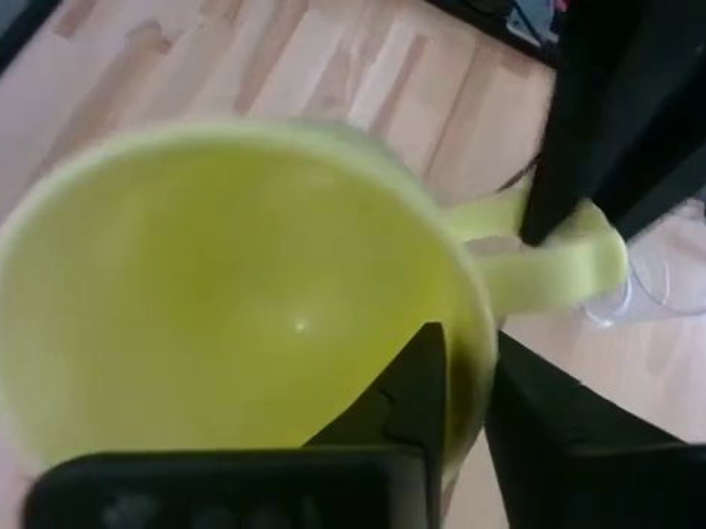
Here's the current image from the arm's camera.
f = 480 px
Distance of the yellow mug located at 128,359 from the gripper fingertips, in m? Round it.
approx 0.09 m

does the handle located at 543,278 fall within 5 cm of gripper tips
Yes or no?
yes

